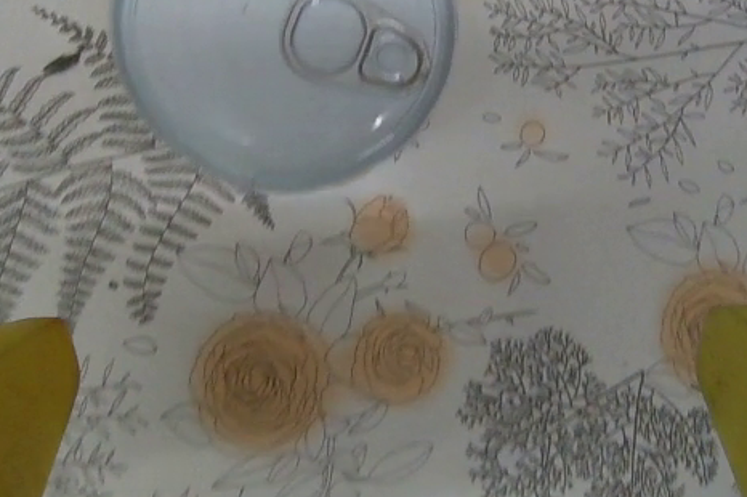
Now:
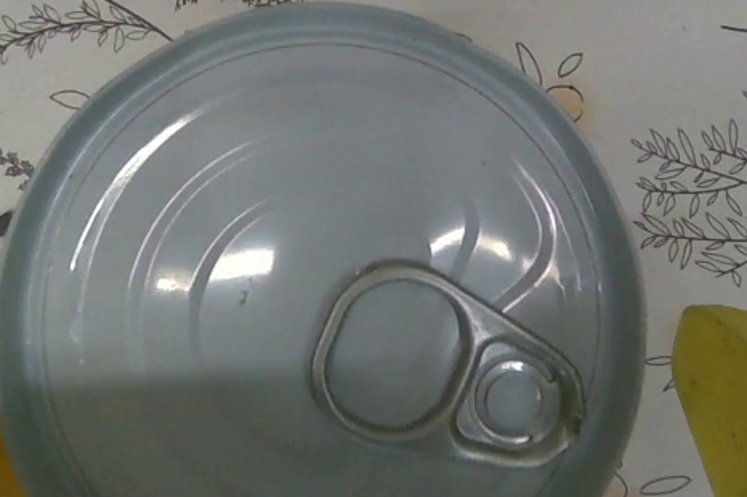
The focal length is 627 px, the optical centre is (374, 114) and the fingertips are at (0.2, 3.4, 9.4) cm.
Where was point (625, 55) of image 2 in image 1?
out of view
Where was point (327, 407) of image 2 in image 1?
[292, 60]
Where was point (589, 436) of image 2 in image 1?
[432, 83]
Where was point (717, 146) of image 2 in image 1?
[540, 7]
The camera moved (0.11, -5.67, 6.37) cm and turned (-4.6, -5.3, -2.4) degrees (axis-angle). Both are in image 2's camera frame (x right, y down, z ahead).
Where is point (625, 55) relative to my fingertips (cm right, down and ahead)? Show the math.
Same point in image 1: out of view, so can't triangulate
Depth by eye ≈ 13.7 cm
Right of the camera = (x - centre x) × depth / focal length = (625 - 374) × 13.7 / 627 = 5.5 cm
Down from the camera = (y - centre y) × depth / focal length = (55 - 114) × 13.7 / 627 = -1.3 cm
Offset = (right, down, depth) - fingertips = (5.5, -1.3, 13.7) - (0.2, 3.4, 9.4) = (5.3, -4.7, 4.3) cm
Between the fingers? no
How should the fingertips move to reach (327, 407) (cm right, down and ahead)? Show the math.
Same point in image 1: (292, 60)
Lens distortion: small
With the camera's turn undone = (292, 60) rotated by (4.6, 5.3, 2.4) degrees = (353, 7)
Disparity in y = 7 - 407 = -400 px
Pixels from centre = 7 - 114 = -107 px
Depth = (focal length × move down - pixels from centre × move ahead) / disparity = (627 × (-5.67) - (-107) × 6.37) / (-400) = (-3555.09 - (-681.59)) / (-400) = -2873.5 / (-400) = 7.2 cm
Right of the camera = (x - centre x) × depth / focal length = (327 - 374) × 7.2 / 627 = -0.5 cm
Down from the camera = (y - centre y) × depth / focal length = (407 - 114) × 7.2 / 627 = 3.4 cm
Offset = (right, down, depth) - fingertips = (-0.5, 3.4, 7.2) - (0.2, 3.4, 9.4) = (-0.7, 0.0, -2.2) cm
Between the fingers? maybe
